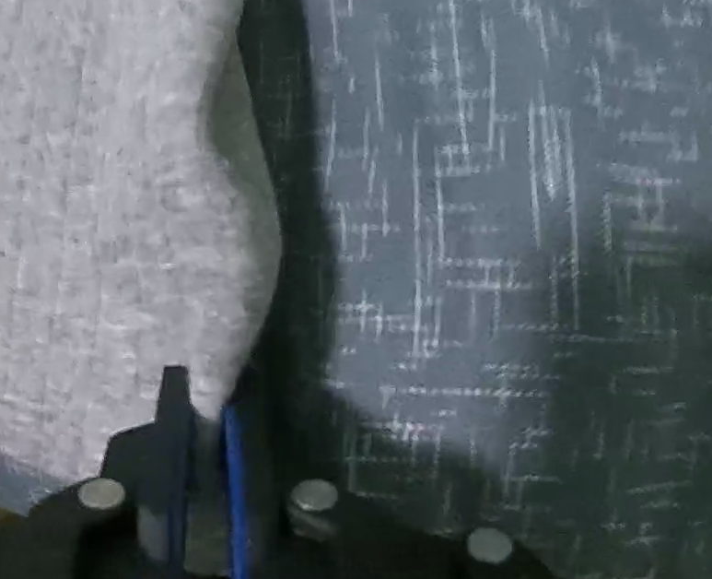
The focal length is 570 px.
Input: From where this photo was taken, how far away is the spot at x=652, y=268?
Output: 11.7 centimetres
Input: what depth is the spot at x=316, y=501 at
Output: 8.5 centimetres
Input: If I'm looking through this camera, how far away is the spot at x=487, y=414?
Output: 12.5 centimetres
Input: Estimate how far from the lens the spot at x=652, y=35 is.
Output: 11.9 centimetres
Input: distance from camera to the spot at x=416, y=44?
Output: 13.2 centimetres
